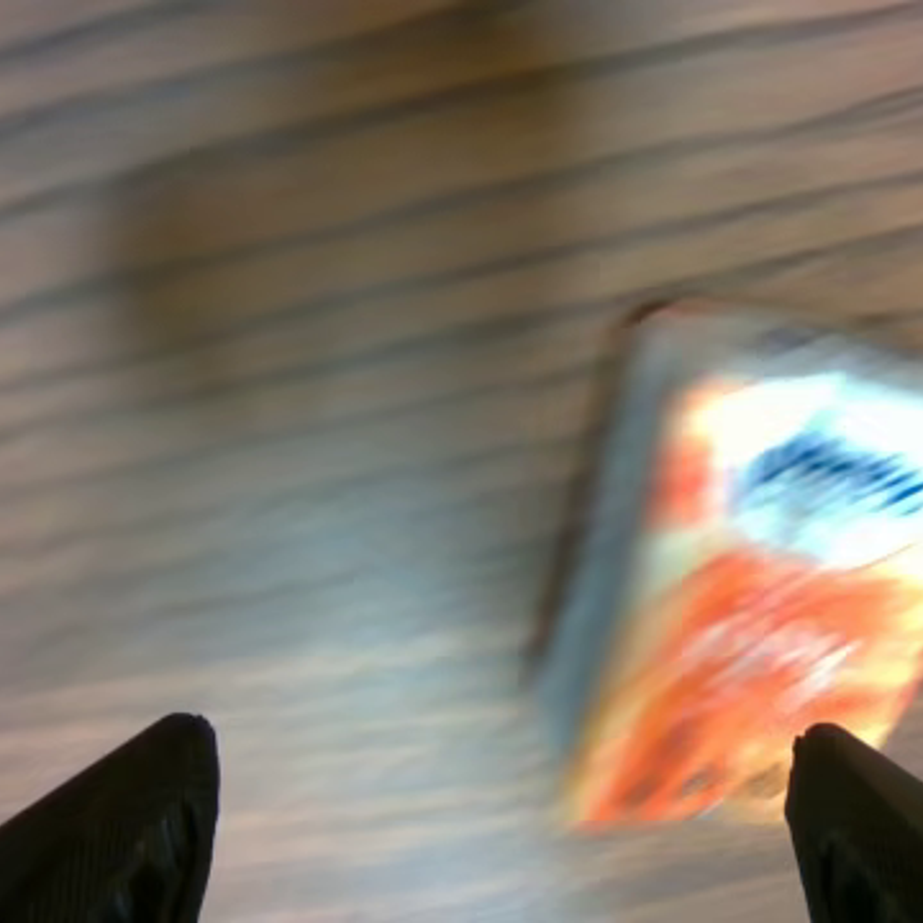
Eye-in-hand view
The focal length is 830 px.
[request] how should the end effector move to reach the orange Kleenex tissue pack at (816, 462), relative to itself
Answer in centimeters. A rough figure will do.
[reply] 5 cm right, 2 cm up, 5 cm forward
